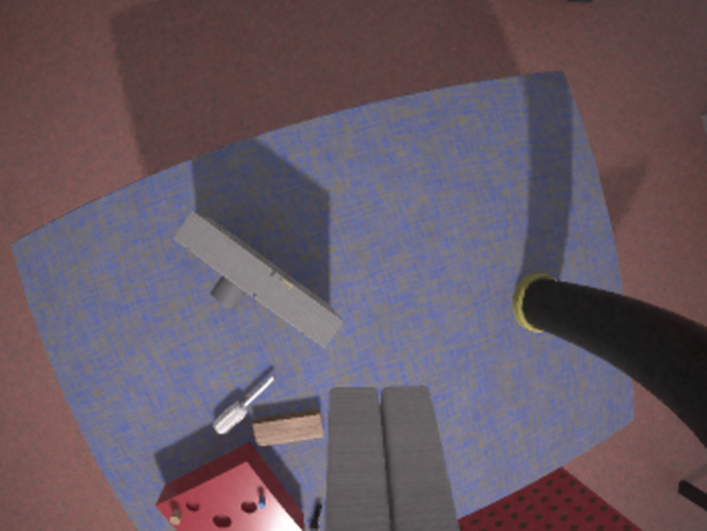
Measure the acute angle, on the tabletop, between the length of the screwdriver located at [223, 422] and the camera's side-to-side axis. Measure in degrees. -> 43
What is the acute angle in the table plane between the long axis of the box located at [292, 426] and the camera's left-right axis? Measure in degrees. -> 8
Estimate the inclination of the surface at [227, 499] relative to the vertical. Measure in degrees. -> 90
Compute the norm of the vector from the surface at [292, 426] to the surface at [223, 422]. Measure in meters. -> 0.10
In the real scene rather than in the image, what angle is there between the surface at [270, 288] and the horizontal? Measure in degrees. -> 1
